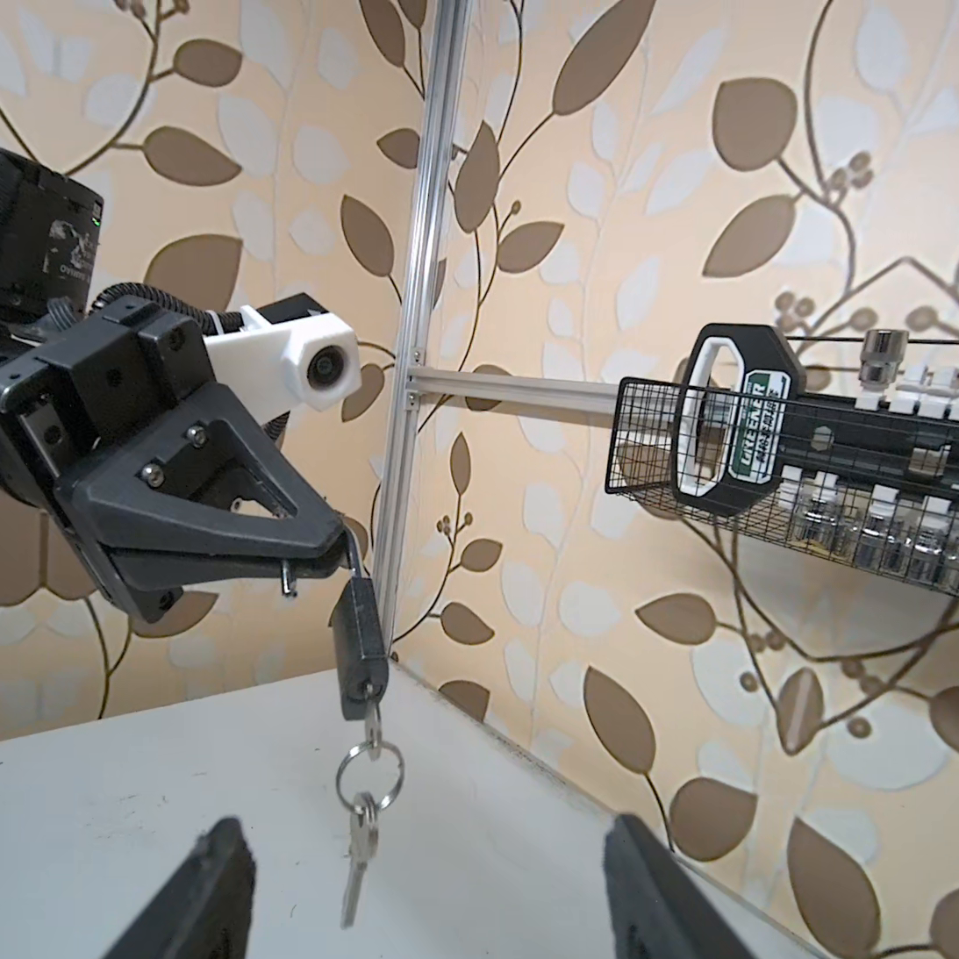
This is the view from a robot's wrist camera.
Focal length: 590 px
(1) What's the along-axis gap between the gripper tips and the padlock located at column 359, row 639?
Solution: The padlock located at column 359, row 639: 3.0 in.
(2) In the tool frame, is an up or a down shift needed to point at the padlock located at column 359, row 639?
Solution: The gripper should go down.
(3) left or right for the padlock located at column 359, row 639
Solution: I'm going with left.
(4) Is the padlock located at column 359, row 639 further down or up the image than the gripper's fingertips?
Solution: In the image, the padlock located at column 359, row 639 appears further up.
